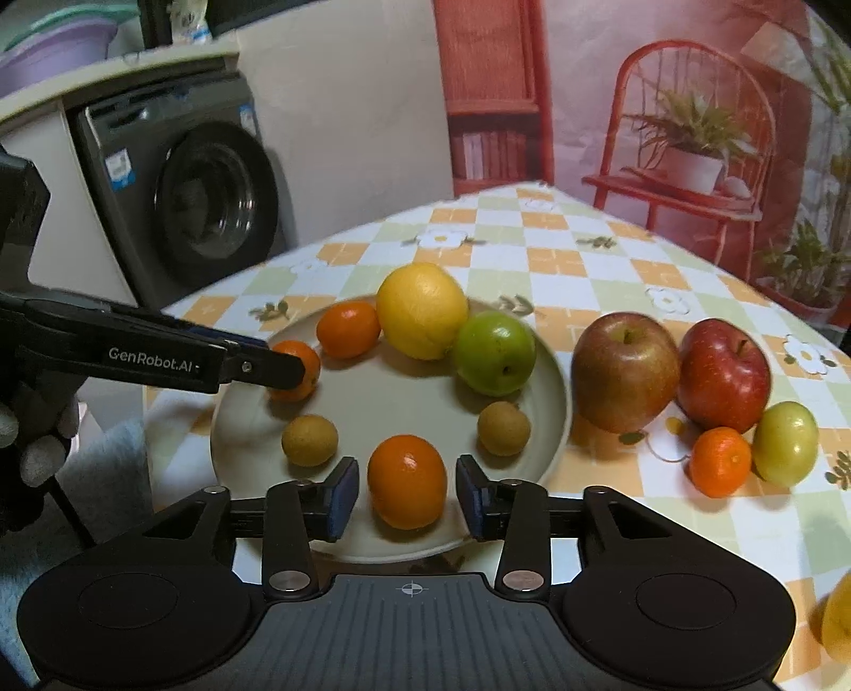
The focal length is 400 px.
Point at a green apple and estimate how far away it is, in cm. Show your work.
Pixel: (496, 354)
Edges: (478, 393), (510, 315)
Size in the image = √((510 - 478)² + (393 - 315)²) = 84 px
True size ≈ 4.6 cm
Depth = focal length · true size / size in the image = 400 · 4.6 / 84 = 21.9 cm
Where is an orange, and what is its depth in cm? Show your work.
Pixel: (407, 481)
Edges: (367, 482), (447, 482)
Size in the image = 447 - 367 = 80 px
True size ≈ 2.9 cm
Depth = focal length · true size / size in the image = 400 · 2.9 / 80 = 14.5 cm
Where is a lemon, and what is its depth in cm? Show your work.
Pixel: (423, 311)
Edges: (398, 351), (441, 268)
Size in the image = √((441 - 398)² + (351 - 268)²) = 93 px
True size ≈ 5.8 cm
Depth = focal length · true size / size in the image = 400 · 5.8 / 93 = 24.9 cm
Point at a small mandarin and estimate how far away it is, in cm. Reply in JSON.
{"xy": [721, 461], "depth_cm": 14.7}
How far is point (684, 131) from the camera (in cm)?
53.8
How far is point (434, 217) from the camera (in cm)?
45.7
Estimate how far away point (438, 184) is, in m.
1.054
